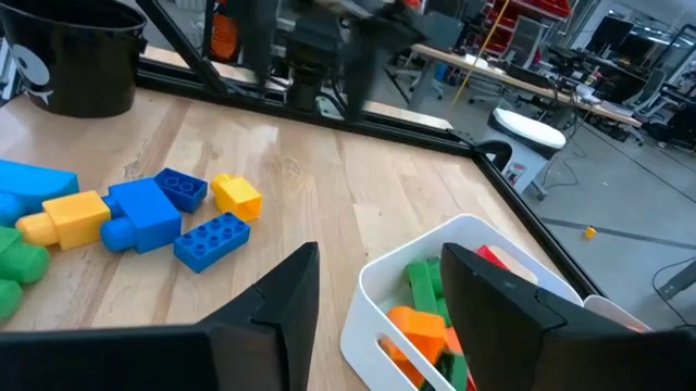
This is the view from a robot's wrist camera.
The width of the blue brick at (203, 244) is 0.034 m.
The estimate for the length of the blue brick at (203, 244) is 0.064 m.
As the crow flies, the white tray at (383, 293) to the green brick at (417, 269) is 0.040 m.
